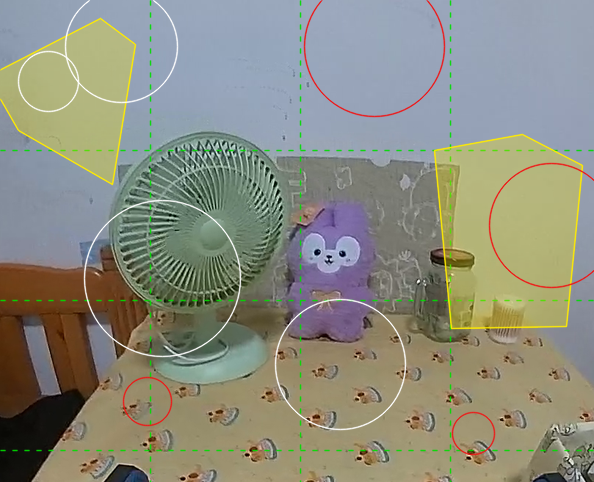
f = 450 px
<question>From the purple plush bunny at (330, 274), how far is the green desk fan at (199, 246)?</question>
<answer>around 26.0 centimetres</answer>
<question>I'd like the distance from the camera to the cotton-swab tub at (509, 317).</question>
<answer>around 68.3 centimetres</answer>
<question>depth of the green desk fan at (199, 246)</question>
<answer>around 49.9 centimetres</answer>
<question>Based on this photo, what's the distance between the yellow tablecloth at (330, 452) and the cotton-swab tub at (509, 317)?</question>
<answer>around 41.6 centimetres</answer>
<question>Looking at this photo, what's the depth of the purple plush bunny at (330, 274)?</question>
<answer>around 69.8 centimetres</answer>
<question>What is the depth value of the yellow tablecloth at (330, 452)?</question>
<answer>around 43.4 centimetres</answer>
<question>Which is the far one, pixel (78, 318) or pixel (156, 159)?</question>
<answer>pixel (78, 318)</answer>
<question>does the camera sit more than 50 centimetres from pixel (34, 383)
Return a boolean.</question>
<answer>true</answer>
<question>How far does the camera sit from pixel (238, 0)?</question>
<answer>around 70.6 centimetres</answer>
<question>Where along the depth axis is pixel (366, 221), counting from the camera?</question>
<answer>around 75.2 centimetres</answer>
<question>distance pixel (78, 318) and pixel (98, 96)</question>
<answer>around 41.9 centimetres</answer>
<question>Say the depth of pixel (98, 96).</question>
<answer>around 74.1 centimetres</answer>
